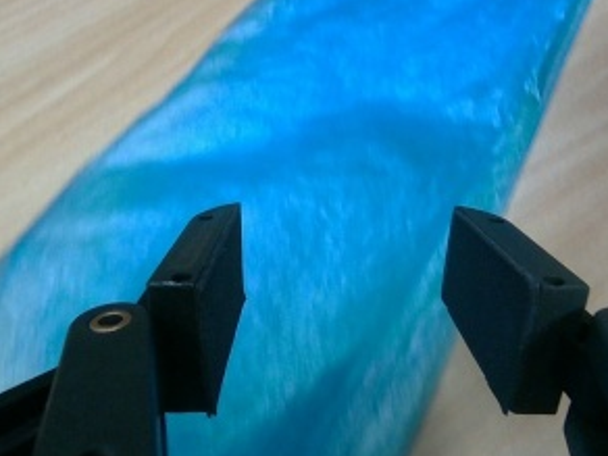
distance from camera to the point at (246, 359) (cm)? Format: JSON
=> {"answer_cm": 13.1}
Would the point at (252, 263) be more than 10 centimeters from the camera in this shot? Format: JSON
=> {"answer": true}
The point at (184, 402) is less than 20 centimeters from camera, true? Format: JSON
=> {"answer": true}
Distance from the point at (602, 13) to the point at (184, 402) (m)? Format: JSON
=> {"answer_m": 0.204}
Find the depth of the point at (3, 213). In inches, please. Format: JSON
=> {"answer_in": 6.3}
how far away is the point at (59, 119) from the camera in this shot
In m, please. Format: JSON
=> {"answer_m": 0.178}
